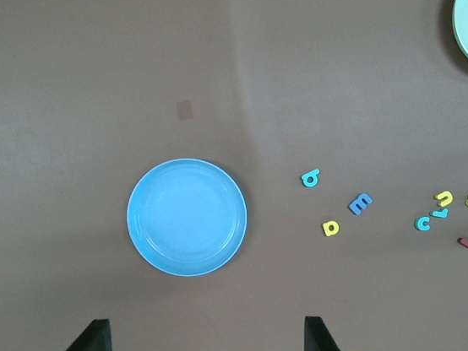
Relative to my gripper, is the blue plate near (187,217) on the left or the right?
Left
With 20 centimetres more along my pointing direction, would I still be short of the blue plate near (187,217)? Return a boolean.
True
